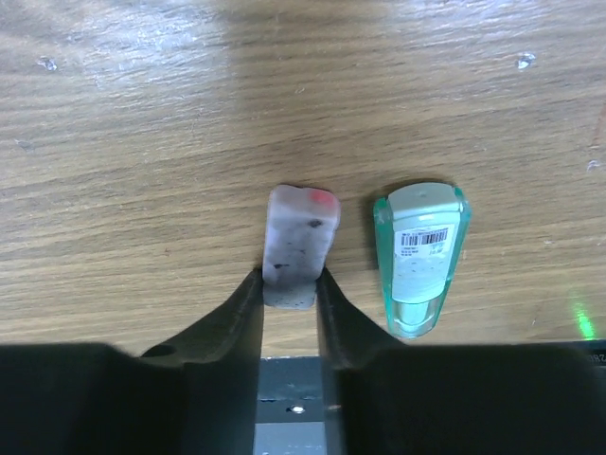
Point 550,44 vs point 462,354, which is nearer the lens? point 462,354
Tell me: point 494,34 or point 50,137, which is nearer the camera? point 494,34
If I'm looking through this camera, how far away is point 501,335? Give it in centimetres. 18.4 cm
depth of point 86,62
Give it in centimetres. 8.5 cm
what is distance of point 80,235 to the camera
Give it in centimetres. 13.3 cm
